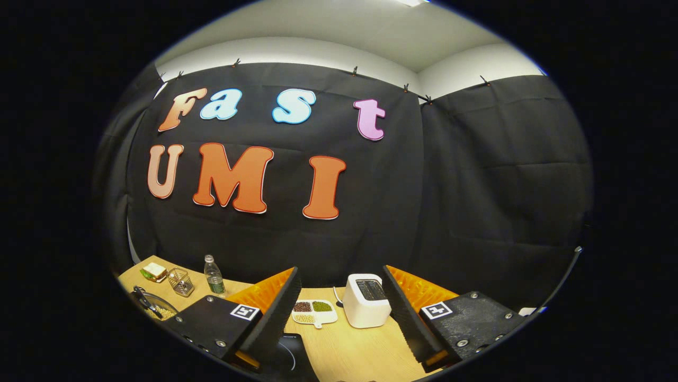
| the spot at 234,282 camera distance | 521mm. |
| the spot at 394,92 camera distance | 708mm. |
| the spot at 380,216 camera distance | 672mm. |
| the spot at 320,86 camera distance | 595mm. |
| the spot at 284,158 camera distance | 551mm. |
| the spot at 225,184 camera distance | 493mm. |
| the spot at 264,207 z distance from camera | 542mm. |
